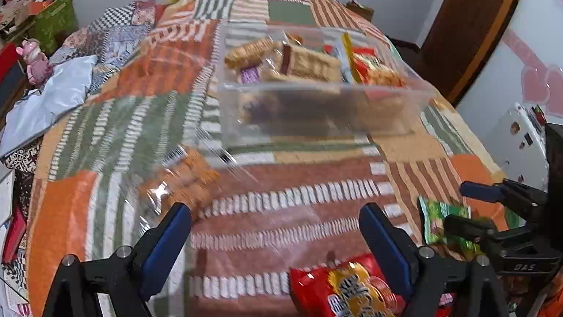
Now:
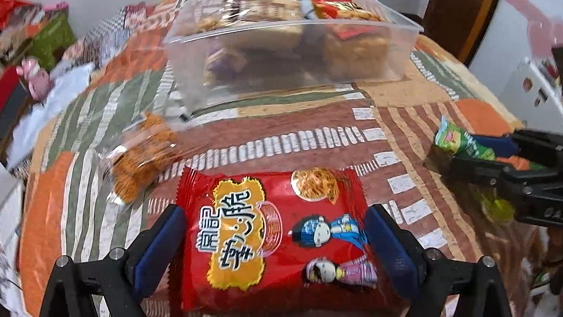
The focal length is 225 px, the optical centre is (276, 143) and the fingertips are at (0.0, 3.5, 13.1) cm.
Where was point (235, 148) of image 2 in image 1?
[275, 194]
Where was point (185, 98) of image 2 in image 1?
[222, 133]
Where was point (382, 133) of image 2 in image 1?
[391, 188]
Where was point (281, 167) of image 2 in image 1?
[315, 215]
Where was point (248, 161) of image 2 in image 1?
[288, 208]
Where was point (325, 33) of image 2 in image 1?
[358, 95]
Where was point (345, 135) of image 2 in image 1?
[364, 188]
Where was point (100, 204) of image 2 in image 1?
[137, 235]
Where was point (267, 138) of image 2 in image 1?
[302, 187]
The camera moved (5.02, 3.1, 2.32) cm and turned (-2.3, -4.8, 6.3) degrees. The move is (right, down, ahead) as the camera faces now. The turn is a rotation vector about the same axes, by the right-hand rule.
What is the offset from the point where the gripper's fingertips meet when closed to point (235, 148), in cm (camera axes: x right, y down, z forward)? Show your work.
Match in image 1: (275, 194)
Lens distortion: small
Without the rotation = (275, 194) rotated by (2.3, 4.8, -6.3) degrees = (299, 184)
Disparity in x = 299 - 235 = 64 px
Pixels from centre = 299 - 276 = 23 px
Depth = (focal length * move right - pixels from centre * move ahead) / disparity = (225 * 5.02 - 23 * 2.32) / 64 = (1129.5 - 53.36) / 64 = 1076.14 / 64 = 16.8 cm
Right of the camera = (x - centre x) * depth / focal length = (235 - 276) * 16.8 / 225 = -3.1 cm
Down from the camera = (y - centre y) * depth / focal length = (148 - 143) * 16.8 / 225 = 0.4 cm
Offset = (right, down, depth) - fingertips = (-3.1, 0.4, 16.8) - (0.0, 3.5, 13.1) = (-3.1, -3.1, 3.7) cm
Between the fingers? no
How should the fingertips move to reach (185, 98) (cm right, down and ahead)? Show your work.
Match in image 1: (222, 133)
Lens distortion: too large to triangulate
Estimated depth ≈ 19.1 cm
Right of the camera ≈ -8.3 cm
Down from the camera ≈ -4.2 cm
Offset = (right, down, depth) - fingertips = (-8.3, -4.2, 19.1) - (0.0, 3.5, 13.1) = (-8.3, -7.7, 6.0) cm
Between the fingers? no
